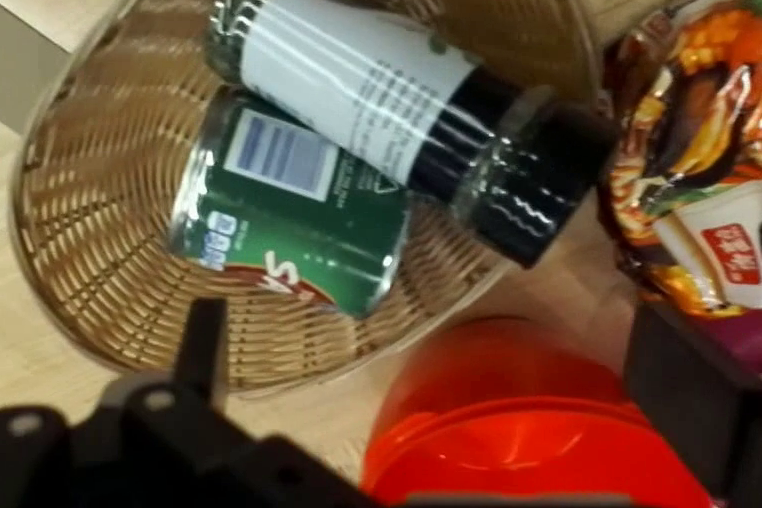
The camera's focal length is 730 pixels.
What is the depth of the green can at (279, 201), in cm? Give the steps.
Actual size ≈ 7.5 cm
Edges: (186, 163), (402, 251)
Size in pixels = sqrt((402 - 186)^2 + (251 - 163)^2) = 233 px
Depth = focal length * actual size / size in pixels = 730 * 7.5 / 233 = 23.5 cm
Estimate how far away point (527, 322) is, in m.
0.332
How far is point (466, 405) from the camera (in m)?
0.268
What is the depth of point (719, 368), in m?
0.128
